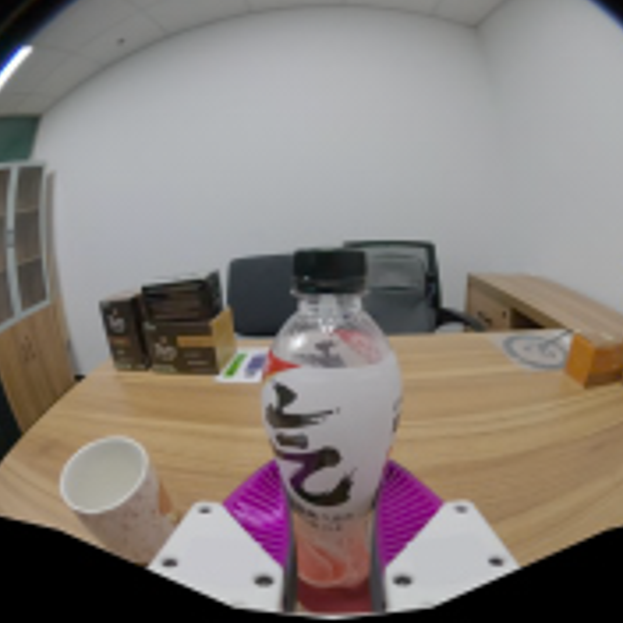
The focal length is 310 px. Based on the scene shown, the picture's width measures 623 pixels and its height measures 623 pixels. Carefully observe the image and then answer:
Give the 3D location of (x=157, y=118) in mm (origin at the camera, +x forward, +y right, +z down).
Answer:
(1485, -1000, -1252)

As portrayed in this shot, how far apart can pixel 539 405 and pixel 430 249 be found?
1.10 meters

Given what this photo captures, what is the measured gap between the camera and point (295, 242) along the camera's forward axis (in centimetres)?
169.0

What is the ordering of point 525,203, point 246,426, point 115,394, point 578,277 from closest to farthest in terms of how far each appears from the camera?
point 246,426, point 115,394, point 578,277, point 525,203

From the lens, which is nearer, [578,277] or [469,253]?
[578,277]

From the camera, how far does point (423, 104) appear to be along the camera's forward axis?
141.7 cm

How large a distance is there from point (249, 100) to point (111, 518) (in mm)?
1920

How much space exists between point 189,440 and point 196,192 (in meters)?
1.63

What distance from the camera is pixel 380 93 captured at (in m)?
1.42

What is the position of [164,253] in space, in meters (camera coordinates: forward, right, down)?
(1.732, -0.904, -0.373)

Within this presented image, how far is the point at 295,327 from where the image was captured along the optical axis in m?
0.10

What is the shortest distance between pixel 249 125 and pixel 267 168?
300mm

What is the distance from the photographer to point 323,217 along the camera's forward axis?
164.5 cm

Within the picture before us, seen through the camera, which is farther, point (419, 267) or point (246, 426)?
point (419, 267)

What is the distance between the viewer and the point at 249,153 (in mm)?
1559

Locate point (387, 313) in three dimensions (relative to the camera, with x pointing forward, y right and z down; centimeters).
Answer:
(117.8, 29.4, 0.4)

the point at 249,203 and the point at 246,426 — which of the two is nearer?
the point at 246,426

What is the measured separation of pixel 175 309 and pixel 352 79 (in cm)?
168.8

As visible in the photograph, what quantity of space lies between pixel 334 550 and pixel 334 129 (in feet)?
5.88

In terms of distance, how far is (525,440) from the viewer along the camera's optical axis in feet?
0.91

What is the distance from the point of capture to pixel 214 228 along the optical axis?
1.68m

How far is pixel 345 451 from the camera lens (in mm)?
92

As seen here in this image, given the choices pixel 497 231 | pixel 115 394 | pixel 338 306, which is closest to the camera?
pixel 338 306
